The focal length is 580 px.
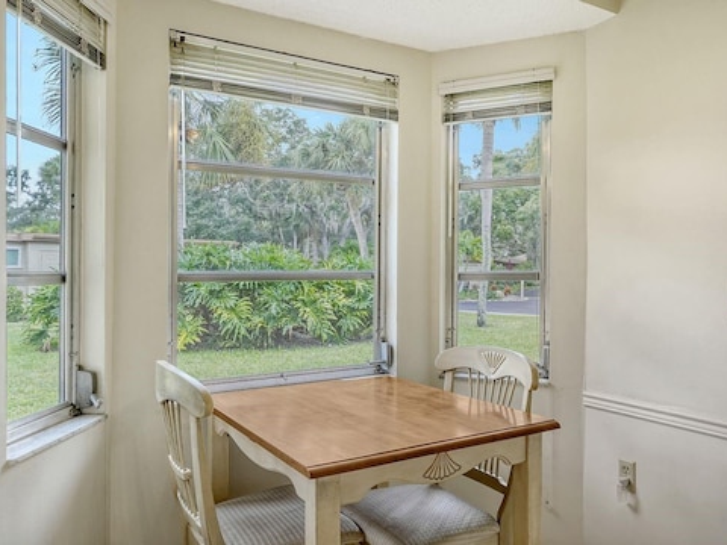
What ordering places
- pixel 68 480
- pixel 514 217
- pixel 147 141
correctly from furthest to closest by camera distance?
pixel 514 217, pixel 147 141, pixel 68 480

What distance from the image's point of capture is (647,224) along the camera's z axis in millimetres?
2068

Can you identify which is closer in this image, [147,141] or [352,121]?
[147,141]

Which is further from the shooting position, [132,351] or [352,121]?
[352,121]

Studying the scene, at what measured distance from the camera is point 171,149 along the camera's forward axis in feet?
7.37

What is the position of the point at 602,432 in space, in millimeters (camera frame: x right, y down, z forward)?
(914, 612, 2208)

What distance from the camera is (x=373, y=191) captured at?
109 inches

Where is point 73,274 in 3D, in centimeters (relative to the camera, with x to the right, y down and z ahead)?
(-96, 1, 197)

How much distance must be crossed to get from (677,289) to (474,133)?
1176 millimetres

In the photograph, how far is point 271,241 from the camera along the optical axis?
252 centimetres

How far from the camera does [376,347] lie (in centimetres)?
278

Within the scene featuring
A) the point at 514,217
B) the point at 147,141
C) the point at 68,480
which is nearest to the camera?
the point at 68,480

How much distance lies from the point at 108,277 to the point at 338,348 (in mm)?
1065

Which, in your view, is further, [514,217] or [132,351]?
[514,217]

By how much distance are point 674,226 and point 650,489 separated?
93 cm

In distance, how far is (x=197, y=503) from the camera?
1.57 metres

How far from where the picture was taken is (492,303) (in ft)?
8.83

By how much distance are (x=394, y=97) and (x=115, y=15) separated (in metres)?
1.19

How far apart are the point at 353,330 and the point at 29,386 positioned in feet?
4.43

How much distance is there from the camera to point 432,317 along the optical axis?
2807mm

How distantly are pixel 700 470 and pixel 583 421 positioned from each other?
1.58ft

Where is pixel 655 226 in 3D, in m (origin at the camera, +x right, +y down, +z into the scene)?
(1.04, -0.16, 2.04)

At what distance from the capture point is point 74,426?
1.86m
